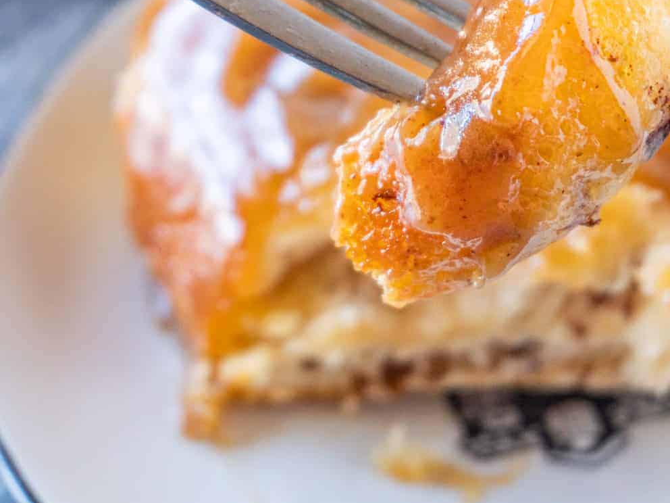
Prompt: Quick one: how much further out is the spot at (102, 184) than the spot at (27, 448)?
Response: 4.7 cm

Prompt: Please identify which of the spot at (492, 200) and the bread crumb @ (433, 468) is nearest the camera.
Response: The spot at (492, 200)

Prompt: Please give distance of the bread crumb @ (433, 468) from the spot at (27, 448).
Response: 5.6 cm

Prompt: From the camera, how far is the spot at (425, 92)?
Response: 25.3 cm

Prompt: Estimate the distance that separates the spot at (102, 184) and the spot at (492, 200).
Response: 11.8 cm

